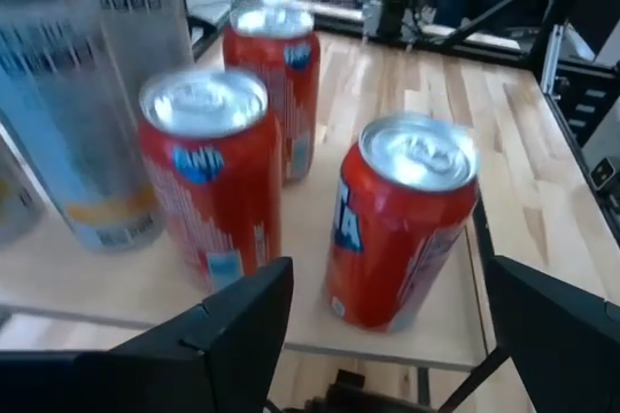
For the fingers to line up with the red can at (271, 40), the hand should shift 64 millimeters left.
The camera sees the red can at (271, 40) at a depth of 225 millimeters.
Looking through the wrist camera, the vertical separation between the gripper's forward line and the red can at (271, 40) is 75 millimeters up.
